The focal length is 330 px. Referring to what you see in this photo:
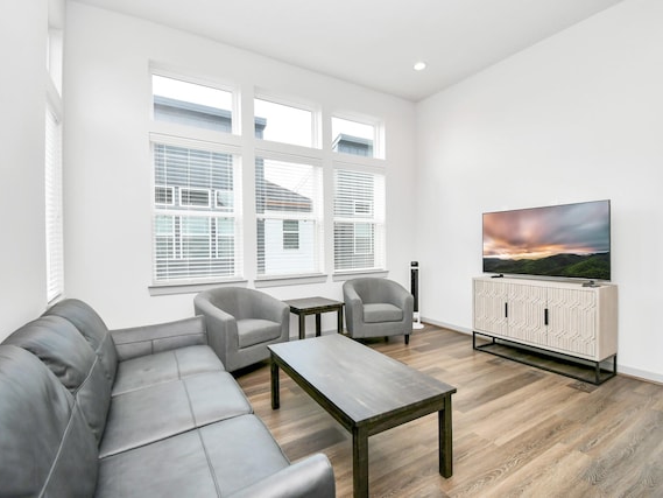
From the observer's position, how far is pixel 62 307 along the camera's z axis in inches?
79.7

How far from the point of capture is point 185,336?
2687mm

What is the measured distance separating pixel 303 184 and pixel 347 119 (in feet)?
4.17

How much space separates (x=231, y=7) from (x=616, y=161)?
389 centimetres

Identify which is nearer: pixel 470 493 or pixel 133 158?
pixel 470 493

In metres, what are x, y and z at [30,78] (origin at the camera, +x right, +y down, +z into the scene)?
(-1.75, -0.99, 2.02)

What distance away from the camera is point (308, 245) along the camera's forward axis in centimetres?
443

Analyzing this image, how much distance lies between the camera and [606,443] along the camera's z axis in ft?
6.50

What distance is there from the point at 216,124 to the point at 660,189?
4.39 metres

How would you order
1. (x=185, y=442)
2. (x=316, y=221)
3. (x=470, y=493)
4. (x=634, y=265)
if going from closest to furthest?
(x=185, y=442), (x=470, y=493), (x=634, y=265), (x=316, y=221)

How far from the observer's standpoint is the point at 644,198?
2.84 m

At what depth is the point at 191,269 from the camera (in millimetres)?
3701

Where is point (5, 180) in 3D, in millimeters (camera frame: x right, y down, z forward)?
(-1542, -327, 1652)

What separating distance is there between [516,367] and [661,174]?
2129mm

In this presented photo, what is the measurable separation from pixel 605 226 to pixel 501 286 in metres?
1.08

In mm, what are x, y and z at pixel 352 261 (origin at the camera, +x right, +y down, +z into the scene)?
(313, 183, 4776)

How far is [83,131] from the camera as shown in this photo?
316cm

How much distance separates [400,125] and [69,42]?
3943 millimetres

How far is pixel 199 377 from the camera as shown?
2.03 m

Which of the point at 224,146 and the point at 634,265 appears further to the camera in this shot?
the point at 224,146

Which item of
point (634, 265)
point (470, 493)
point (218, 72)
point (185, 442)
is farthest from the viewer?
point (218, 72)

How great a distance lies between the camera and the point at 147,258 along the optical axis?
11.2 ft
